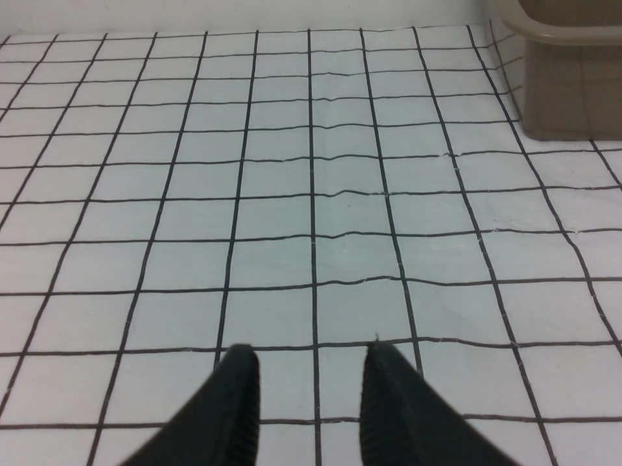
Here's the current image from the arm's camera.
What's the distance between the spot at pixel (529, 265) and the box located at (607, 91)? I need it in cm.

Roughly 13.2 centimeters.

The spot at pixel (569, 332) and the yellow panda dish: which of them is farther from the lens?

There isn't a yellow panda dish in this view.

